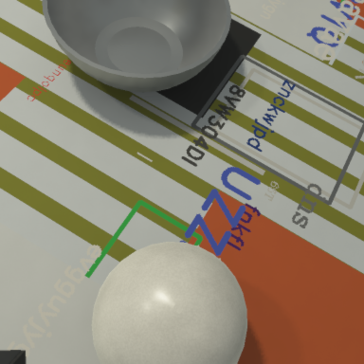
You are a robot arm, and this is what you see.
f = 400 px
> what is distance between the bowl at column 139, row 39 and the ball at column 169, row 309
22.1 centimetres
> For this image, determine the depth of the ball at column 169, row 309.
16.3 centimetres
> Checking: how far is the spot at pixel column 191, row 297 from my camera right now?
16.6 centimetres
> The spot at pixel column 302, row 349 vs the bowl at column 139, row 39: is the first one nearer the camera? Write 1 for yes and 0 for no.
1
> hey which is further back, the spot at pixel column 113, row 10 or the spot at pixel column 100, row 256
The spot at pixel column 113, row 10
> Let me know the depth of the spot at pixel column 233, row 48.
32.3 centimetres
